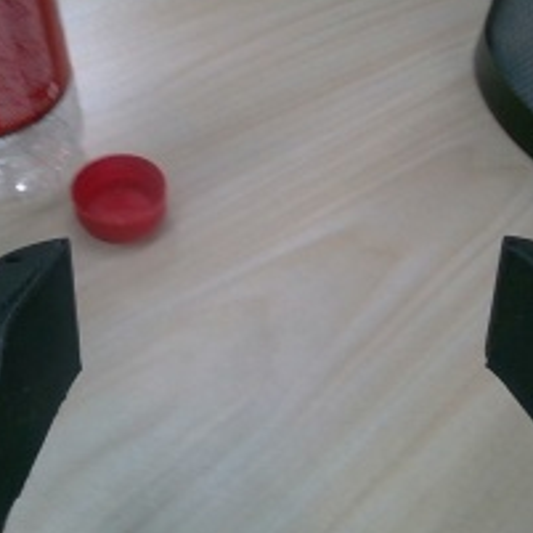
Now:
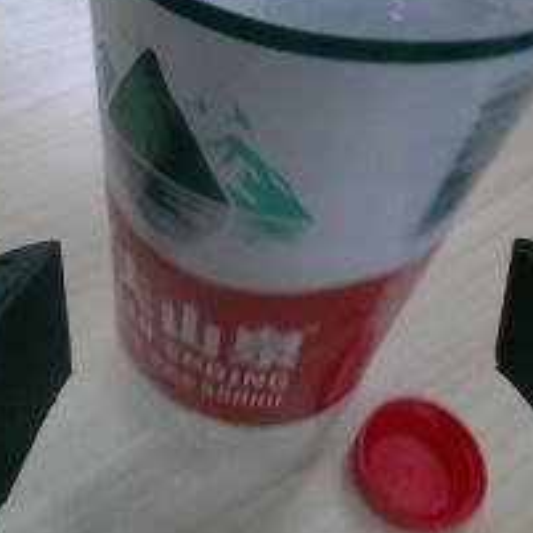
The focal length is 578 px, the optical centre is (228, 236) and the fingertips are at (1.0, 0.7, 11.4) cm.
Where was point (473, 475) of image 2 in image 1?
[157, 186]
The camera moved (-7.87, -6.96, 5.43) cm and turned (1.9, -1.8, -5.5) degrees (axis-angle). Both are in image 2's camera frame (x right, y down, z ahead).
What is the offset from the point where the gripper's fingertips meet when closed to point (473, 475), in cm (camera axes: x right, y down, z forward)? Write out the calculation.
Match in image 1: (157, 186)
Lens distortion: small
With the camera's turn undone = (157, 186) rotated by (-1.9, 1.8, 5.5) degrees = (180, 200)
Disparity in x = 180 - 473 = -293 px
Pixels from centre = 180 - 228 = -48 px
Depth = (focal length * move right - pixels from centre * move ahead) / disparity = (578 * (-7.87) - (-48) * 5.43) / (-293) = (-4548.86 - (-260.64)) / (-293) = -4288.22 / (-293) = 14.6 cm
Right of the camera = (x - centre x) * depth / focal length = (473 - 228) * 14.6 / 578 = 6.2 cm
Down from the camera = (y - centre y) * depth / focal length = (475 - 236) * 14.6 / 578 = 6.0 cm
Offset = (right, down, depth) - fingertips = (6.2, 6.0, 14.6) - (1.0, 0.7, 11.4) = (5.2, 5.3, 3.2) cm
Between the fingers? no
